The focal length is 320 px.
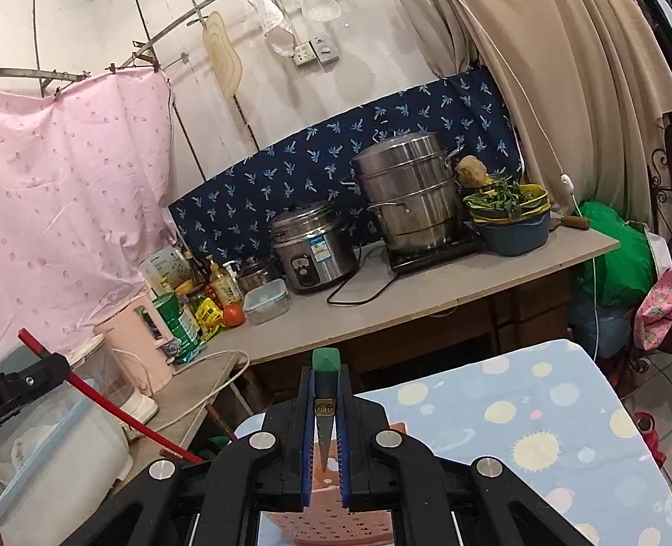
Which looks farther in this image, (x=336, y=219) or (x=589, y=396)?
(x=336, y=219)

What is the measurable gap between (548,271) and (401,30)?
1.114 meters

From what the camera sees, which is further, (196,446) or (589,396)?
(196,446)

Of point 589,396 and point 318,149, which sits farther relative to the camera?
point 318,149

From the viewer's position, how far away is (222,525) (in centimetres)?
4.4

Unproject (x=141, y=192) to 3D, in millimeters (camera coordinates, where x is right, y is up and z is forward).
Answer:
(-747, 325, 1069)

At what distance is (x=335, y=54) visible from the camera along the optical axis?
1.100 meters

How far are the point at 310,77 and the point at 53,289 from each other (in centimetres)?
119.5

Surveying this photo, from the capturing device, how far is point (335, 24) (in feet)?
3.502

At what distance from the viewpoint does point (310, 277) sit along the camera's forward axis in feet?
3.332

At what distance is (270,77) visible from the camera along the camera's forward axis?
45.95 inches

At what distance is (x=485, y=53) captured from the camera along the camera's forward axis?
2.818 feet

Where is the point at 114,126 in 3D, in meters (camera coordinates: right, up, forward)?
(-0.835, 0.582, 0.938)

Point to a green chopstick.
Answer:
[326, 361]

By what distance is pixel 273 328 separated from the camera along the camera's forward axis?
0.918m

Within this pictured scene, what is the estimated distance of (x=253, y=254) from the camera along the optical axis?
136.4 centimetres

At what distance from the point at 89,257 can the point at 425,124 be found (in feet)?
4.057

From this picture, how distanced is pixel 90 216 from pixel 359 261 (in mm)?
957
